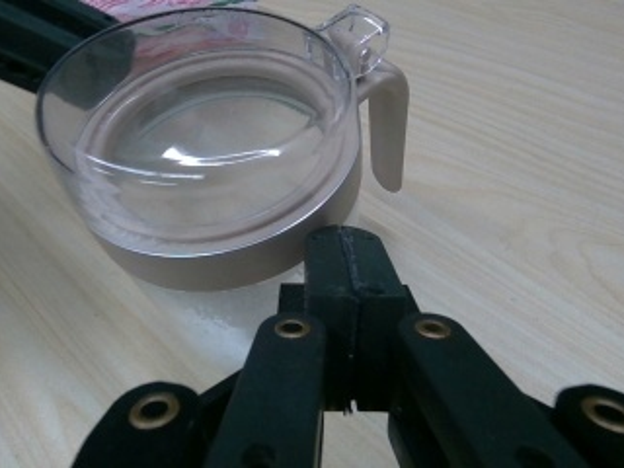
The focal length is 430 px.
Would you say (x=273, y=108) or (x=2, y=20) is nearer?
(x=273, y=108)

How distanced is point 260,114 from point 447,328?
0.067m

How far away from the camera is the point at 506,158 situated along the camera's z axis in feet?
0.741

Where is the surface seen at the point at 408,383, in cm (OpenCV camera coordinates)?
(1.5, 2.3, 6.6)

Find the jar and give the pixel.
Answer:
[201, 155]

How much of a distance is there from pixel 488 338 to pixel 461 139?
0.115m

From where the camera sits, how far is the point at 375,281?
80mm

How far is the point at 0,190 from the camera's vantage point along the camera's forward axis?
0.239 m

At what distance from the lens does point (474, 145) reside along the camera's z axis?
0.233 metres

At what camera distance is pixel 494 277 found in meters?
0.186

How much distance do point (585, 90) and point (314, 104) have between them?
0.228m

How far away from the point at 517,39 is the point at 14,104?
349 mm

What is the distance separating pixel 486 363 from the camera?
0.203 ft

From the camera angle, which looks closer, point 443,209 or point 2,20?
point 2,20

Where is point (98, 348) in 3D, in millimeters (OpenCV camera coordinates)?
(-91, 49, 178)

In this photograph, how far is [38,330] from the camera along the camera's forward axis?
185 millimetres

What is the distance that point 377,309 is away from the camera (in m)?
0.076
